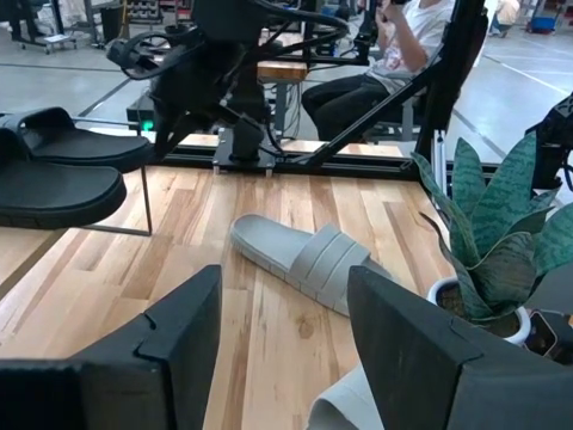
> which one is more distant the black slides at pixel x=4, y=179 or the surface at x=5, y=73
the surface at x=5, y=73
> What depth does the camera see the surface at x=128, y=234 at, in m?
0.593 m
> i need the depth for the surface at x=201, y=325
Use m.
0.079 m
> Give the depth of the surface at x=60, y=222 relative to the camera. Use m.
0.334 m
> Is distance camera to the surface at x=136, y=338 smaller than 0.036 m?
no
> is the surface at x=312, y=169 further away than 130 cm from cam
no
